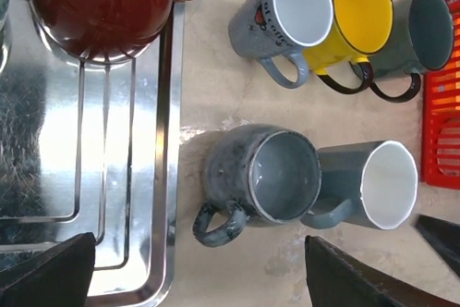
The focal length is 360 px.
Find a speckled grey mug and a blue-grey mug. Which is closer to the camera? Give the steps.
Speckled grey mug: pixel (262, 170), depth ~ 38.0 cm
Blue-grey mug: pixel (358, 179), depth ~ 31.4 cm
Comparison: 31.4 < 38.0
Answer: blue-grey mug
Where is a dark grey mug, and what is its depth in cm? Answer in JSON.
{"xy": [429, 44], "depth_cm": 43.4}
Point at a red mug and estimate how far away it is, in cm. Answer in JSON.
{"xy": [102, 7], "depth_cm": 24.4}
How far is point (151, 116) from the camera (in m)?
0.33
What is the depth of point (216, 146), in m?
0.33
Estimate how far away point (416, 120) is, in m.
0.53
